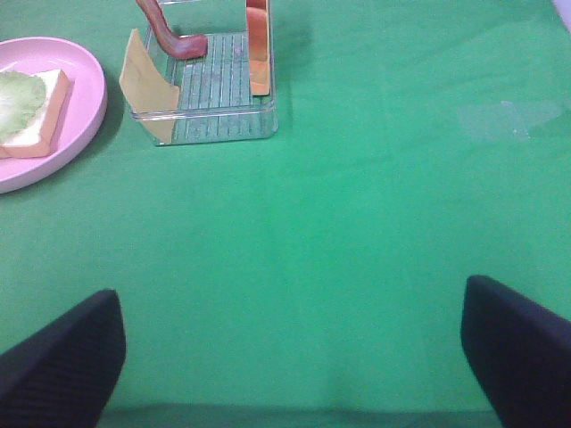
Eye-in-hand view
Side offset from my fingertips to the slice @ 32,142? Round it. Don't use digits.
Left twenty-three centimetres
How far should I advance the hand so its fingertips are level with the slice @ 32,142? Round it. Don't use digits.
Thirty-one centimetres
